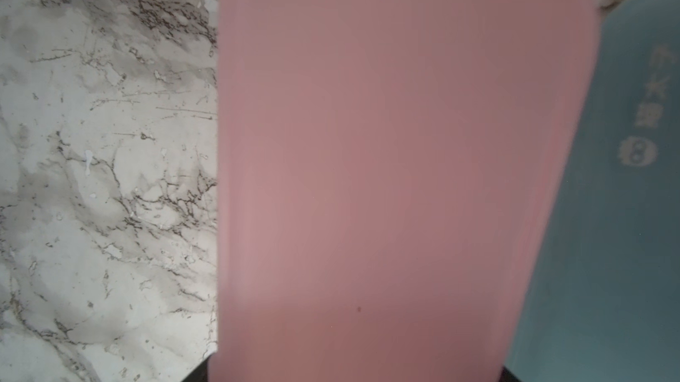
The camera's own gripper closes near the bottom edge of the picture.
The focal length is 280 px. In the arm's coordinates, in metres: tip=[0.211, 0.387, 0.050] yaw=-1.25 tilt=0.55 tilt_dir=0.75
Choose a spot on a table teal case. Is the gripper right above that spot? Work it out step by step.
Table teal case: pixel (652, 265)
Spot straight below the gripper: (372, 327)
Error right in the picture ≈ 0.107 m
Error up in the picture ≈ 0.033 m
Picture right, in the arm's axes = (cos(yaw), sin(yaw)) = (cos(-1.25), sin(-1.25)) = (0.315, -0.949)
Picture up, in the arm's axes = (-sin(yaw), cos(yaw)) = (0.949, 0.315)
Move = error right × picture right + error up × picture up = 0.107 × (0.315, -0.949) + 0.033 × (0.949, 0.315) = (0.065, -0.091) m
Goal = tip + move = (0.211, 0.387) + (0.065, -0.091) = (0.276, 0.296) m
Length of the move = √(0.065² + (-0.091)²) = 0.112 m
Lined up (within 0.02 m)? 0.112 ≥ 0.02, so no
